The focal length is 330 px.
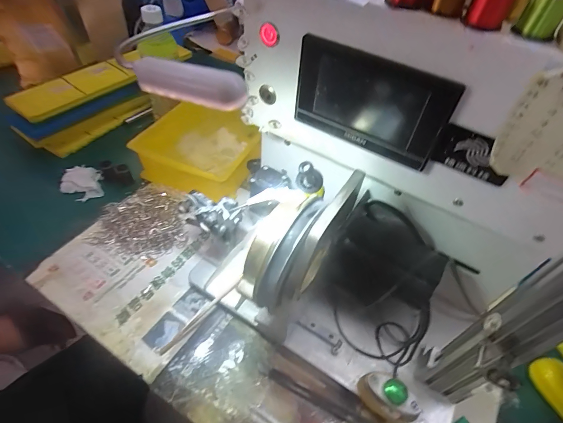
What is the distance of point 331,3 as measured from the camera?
253mm

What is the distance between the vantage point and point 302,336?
401mm

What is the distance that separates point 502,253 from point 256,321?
0.957 feet

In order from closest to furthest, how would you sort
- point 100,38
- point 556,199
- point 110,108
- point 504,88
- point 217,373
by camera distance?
1. point 504,88
2. point 556,199
3. point 217,373
4. point 110,108
5. point 100,38

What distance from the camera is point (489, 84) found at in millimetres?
237

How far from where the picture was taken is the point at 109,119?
0.65m

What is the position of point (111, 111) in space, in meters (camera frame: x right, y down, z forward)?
(-0.325, -0.192, 0.640)

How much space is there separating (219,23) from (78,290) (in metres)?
0.79

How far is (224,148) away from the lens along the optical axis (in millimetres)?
614

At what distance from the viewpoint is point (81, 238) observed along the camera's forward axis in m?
0.49

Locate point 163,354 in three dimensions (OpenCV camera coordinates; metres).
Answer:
(-0.139, 0.169, 0.395)

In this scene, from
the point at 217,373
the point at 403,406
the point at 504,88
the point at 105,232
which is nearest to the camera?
the point at 504,88

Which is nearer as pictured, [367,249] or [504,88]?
[504,88]

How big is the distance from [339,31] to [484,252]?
290mm

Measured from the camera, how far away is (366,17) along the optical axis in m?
0.25

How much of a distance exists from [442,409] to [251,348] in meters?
0.22

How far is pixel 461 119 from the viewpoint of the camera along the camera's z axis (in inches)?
10.33

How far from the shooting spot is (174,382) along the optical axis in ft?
1.23

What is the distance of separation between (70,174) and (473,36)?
1.886 ft

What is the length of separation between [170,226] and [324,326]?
0.27m

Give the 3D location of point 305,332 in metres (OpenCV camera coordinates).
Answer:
(0.028, 0.146, 0.404)

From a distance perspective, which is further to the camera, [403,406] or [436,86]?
[403,406]
